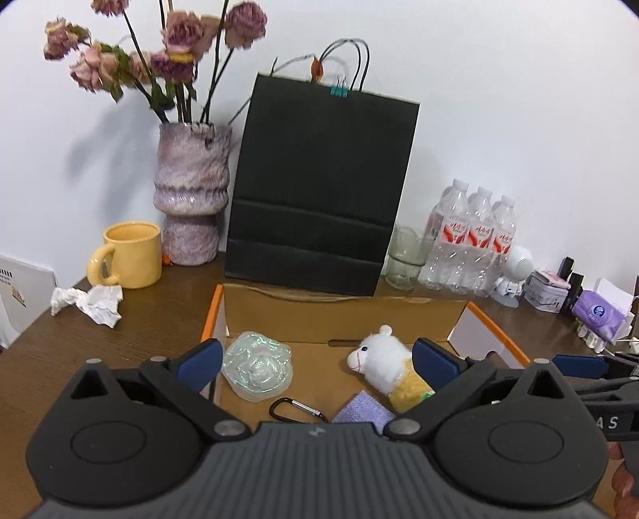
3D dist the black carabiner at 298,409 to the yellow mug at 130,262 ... 31cm.
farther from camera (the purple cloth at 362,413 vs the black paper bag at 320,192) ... The black paper bag.
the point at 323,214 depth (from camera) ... 45cm.
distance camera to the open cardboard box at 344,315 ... 35cm.
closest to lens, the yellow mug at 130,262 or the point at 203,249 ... The yellow mug at 130,262.
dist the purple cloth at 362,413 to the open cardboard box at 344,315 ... 13cm.
